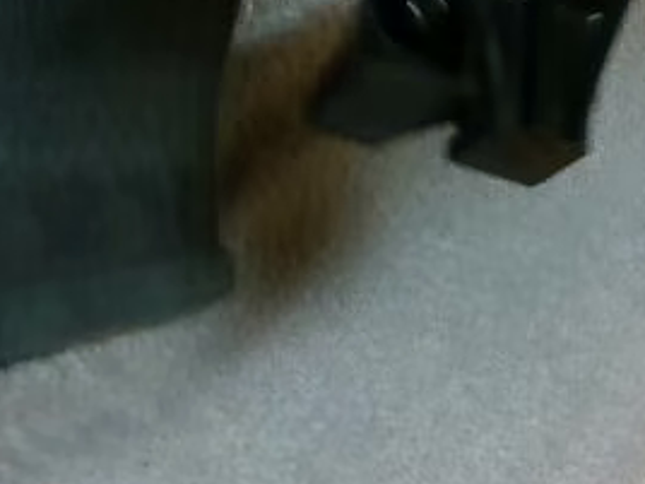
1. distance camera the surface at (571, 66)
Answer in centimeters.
24.6 cm
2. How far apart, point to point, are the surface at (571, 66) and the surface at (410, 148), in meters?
0.189 m
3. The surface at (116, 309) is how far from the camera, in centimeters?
37.5 cm
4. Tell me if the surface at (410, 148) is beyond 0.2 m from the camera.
yep
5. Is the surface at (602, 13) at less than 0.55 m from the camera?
yep
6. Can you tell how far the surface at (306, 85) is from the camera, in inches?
17.0 in
